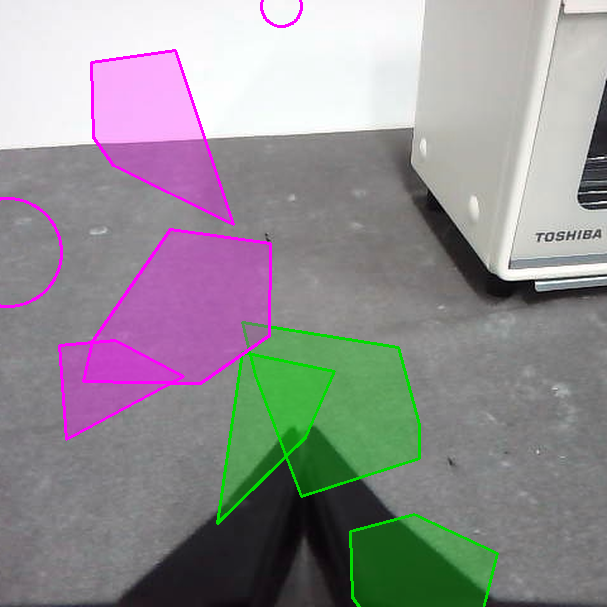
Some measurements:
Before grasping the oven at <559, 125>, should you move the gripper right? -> Yes
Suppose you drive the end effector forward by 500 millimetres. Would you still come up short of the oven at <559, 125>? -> No
